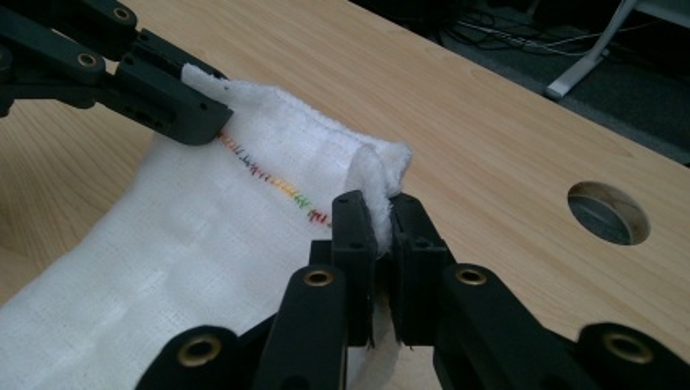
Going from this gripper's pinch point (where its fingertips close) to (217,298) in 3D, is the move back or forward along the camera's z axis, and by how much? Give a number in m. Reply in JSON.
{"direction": "forward", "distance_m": 0.022}

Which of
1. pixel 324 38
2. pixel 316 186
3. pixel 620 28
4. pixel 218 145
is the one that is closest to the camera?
pixel 316 186

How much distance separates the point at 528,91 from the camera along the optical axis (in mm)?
297

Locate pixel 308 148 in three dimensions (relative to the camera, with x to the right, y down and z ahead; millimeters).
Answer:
(-13, -17, 129)

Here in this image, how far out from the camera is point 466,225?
0.210 meters

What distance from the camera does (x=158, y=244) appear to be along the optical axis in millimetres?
159

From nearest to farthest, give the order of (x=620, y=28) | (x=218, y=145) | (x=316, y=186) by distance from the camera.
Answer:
(x=316, y=186) < (x=218, y=145) < (x=620, y=28)

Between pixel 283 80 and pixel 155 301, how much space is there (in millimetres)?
194

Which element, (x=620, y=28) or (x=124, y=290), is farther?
(x=620, y=28)

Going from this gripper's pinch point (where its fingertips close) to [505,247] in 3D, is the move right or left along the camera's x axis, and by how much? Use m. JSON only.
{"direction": "right", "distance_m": 0.083}

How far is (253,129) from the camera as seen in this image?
145 mm

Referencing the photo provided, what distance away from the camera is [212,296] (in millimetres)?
135

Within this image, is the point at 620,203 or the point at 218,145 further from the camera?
the point at 620,203

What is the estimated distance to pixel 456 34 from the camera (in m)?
1.632

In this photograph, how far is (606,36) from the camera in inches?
56.17

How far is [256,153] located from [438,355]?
0.103m

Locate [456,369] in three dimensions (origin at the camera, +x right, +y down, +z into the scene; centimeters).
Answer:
(2.2, 3.4, 6.8)

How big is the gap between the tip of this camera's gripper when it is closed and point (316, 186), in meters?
0.023

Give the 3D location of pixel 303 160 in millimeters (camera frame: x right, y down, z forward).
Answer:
(-15, -13, 128)

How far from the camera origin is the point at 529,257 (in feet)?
0.653

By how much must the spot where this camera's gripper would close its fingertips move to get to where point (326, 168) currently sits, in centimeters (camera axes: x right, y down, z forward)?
(-1.5, -1.6, 1.2)

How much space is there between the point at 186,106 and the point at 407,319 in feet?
0.351

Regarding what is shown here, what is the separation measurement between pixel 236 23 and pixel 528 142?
0.276 meters

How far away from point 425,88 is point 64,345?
0.904ft

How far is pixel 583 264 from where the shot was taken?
19.9 cm

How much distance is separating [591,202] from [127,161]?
31.0 centimetres

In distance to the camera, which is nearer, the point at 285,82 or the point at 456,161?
the point at 456,161
